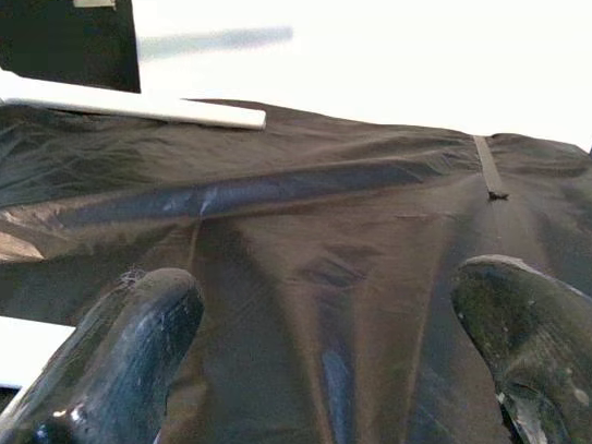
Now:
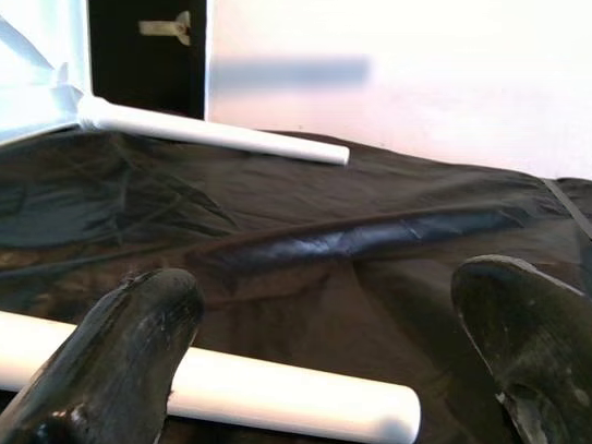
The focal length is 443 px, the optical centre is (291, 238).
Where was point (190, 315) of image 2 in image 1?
on the gripper
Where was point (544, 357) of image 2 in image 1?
on the gripper
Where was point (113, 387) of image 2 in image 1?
on the gripper
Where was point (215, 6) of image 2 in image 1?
out of view
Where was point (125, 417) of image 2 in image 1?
on the gripper
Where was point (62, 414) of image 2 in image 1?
on the gripper
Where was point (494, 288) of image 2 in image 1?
on the gripper
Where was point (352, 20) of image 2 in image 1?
out of view
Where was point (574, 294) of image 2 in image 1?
on the gripper
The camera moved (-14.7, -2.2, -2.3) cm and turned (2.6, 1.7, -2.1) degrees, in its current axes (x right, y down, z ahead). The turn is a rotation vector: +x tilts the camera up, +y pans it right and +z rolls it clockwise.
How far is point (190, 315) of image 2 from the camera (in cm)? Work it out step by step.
Match in image 1: it moves with the camera, so can't triangulate
Depth by eye ≈ 9.3 cm
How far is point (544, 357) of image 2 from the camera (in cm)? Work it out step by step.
Match in image 1: it moves with the camera, so can't triangulate
Depth by eye ≈ 7.0 cm
